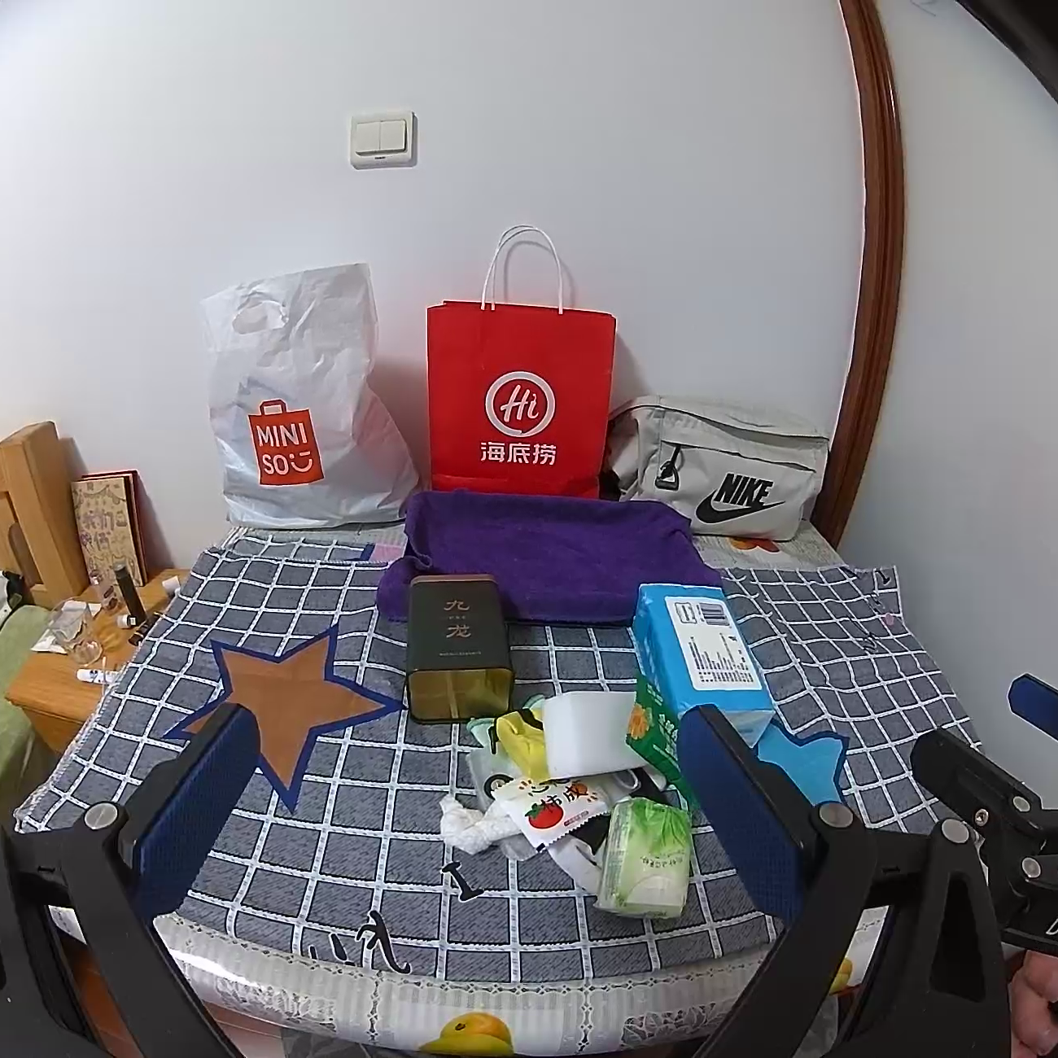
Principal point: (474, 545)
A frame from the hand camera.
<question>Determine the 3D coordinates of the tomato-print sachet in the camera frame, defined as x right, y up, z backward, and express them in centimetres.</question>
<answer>(5.0, -15.6, -28.9)</answer>
